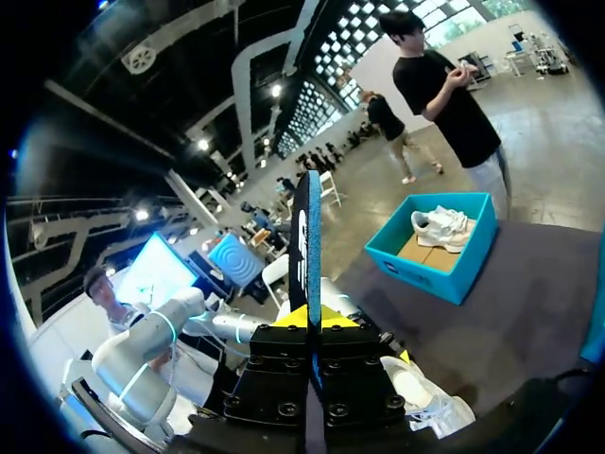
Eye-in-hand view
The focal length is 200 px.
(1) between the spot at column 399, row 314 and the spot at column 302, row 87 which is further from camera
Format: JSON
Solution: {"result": "spot at column 302, row 87"}
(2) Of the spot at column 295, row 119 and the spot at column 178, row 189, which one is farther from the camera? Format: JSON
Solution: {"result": "spot at column 295, row 119"}
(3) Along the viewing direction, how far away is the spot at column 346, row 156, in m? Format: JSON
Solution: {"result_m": 7.03}
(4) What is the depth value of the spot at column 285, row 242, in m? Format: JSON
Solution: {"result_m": 4.07}
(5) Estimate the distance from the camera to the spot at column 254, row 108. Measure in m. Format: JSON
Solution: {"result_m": 5.96}
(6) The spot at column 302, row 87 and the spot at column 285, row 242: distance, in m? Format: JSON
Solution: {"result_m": 6.22}
